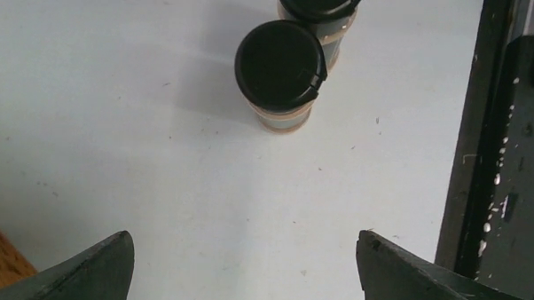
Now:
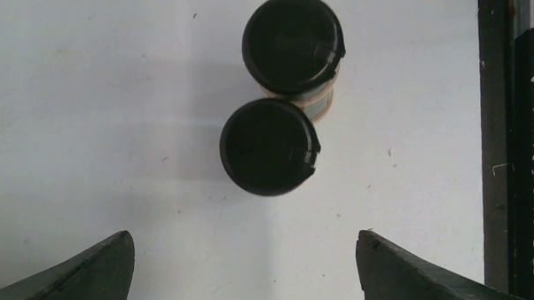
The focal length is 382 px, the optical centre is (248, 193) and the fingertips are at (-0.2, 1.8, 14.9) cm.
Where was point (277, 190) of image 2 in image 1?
[280, 107]
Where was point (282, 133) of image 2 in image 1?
[296, 53]
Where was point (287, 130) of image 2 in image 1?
[302, 51]
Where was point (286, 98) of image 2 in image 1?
[304, 23]
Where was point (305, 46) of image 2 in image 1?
out of view
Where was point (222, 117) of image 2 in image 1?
[229, 55]
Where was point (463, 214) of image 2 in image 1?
[430, 190]
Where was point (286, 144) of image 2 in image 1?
[298, 63]
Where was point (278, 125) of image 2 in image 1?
[294, 45]
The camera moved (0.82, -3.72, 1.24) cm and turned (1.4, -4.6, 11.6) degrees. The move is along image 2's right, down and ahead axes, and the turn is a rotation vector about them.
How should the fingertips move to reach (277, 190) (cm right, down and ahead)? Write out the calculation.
In image 1: (280, 107)
Lens distortion: small
With the camera's turn undone = (280, 107) rotated by (-1.4, 4.6, -11.6) degrees = (294, 108)
Shift in y = 108 − 190 = -82 px
Pixels from centre = 108 − 193 = -85 px
Depth = (focal length × move down − pixels from centre × move ahead) ÷ shift = (382 × (-3.72) − (-85) × 1.24) ÷ (-82) = (-1421.04 − (-105.4)) ÷ (-82) = -1315.64 ÷ (-82) = 16.0 cm
Right of the camera = (x − centre x) × depth ÷ focal length = (277 − 248) × 16.0 ÷ 382 = 1.2 cm
Down from the camera = (y − centre y) × depth ÷ focal length = (190 − 193) × 16.0 ÷ 382 = -0.1 cm
Offset = (right, down, depth) − fingertips = (1.2, -0.1, 16.0) − (-0.2, 1.8, 14.9) = (1.4, -1.9, 1.1) cm
Between the fingers? no
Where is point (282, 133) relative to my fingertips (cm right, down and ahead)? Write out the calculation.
In image 1: (296, 53)
Lens distortion: small
With the camera's turn undone = (296, 53) rotated by (-1.4, 4.6, -11.6) degrees = (298, 52)
Shift in y = 52 − 133 = -81 px
Pixels from centre = 52 − 193 = -141 px
Depth = (focal length × move down − pixels from centre × move ahead) ÷ shift = (382 × (-3.72) − (-141) × 1.24) ÷ (-81) = (-1421.04 − (-174.84)) ÷ (-81) = -1246.2 ÷ (-81) = 15.4 cm
Right of the camera = (x − centre x) × depth ÷ focal length = (282 − 248) × 15.4 ÷ 382 = 1.4 cm
Down from the camera = (y − centre y) × depth ÷ focal length = (133 − 193) × 15.4 ÷ 382 = -2.4 cm
Offset = (right, down, depth) − fingertips = (1.4, -2.4, 15.4) − (-0.2, 1.8, 14.9) = (1.6, -4.2, 0.5) cm
Between the fingers? no
